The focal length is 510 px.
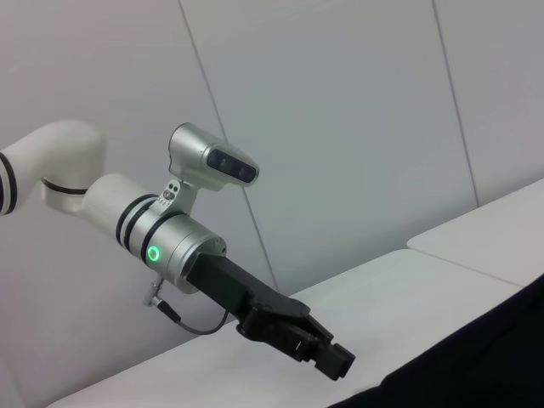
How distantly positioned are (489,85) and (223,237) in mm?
525

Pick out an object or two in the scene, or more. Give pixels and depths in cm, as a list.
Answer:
- table (391, 293): 69.3 cm
- fabric (484, 357): 49.4 cm

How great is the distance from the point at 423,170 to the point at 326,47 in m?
0.27

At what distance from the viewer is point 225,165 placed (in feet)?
1.61

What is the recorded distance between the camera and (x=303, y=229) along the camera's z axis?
0.85 meters

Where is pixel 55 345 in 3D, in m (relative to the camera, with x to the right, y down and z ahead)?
(-0.318, 0.201, 0.747)

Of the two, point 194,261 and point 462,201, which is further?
point 462,201

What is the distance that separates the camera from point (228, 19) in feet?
2.48

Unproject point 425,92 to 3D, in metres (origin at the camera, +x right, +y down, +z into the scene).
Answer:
(0.247, -0.189, 0.866)

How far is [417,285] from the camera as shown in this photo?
691 millimetres

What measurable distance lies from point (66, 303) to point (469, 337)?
0.54 meters

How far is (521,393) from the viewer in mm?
437

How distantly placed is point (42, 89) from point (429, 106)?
0.60 meters

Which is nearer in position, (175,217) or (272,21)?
(175,217)

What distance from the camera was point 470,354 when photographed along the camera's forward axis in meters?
0.50

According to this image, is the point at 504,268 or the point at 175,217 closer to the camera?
the point at 175,217

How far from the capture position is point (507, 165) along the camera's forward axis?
36.93 inches

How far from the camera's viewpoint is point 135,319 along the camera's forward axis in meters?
0.78
